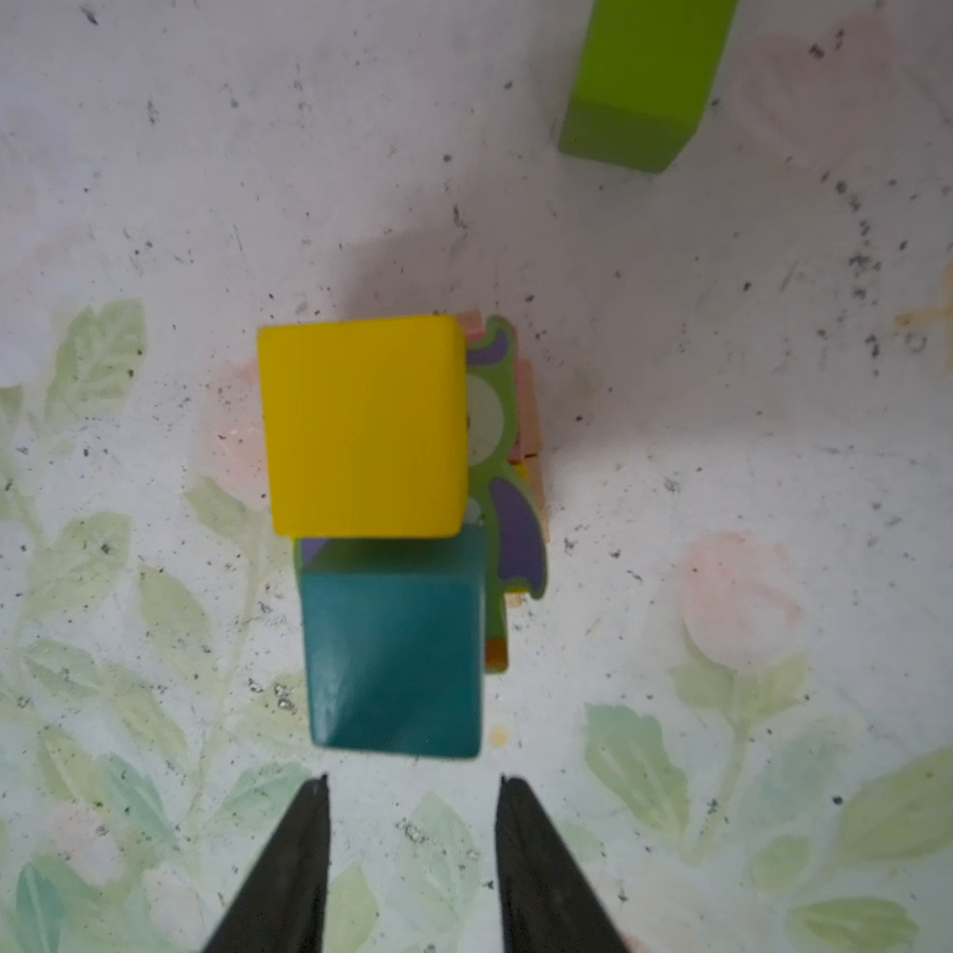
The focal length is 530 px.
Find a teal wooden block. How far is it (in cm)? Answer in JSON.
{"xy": [391, 597], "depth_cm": 8.4}
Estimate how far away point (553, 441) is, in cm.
16.5
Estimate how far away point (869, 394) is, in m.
0.148
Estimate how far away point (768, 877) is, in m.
0.182
